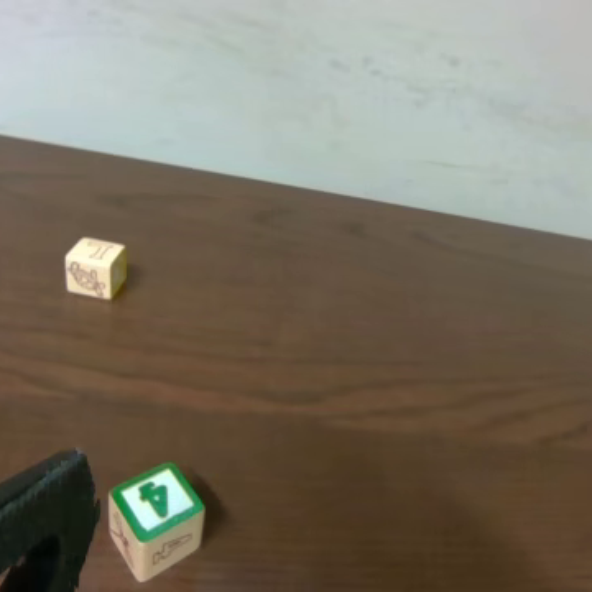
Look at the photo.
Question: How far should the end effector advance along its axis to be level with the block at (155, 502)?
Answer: 9.3 centimetres.

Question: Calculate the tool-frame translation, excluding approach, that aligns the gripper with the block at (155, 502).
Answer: Left by 8.0 centimetres, then down by 10.0 centimetres.

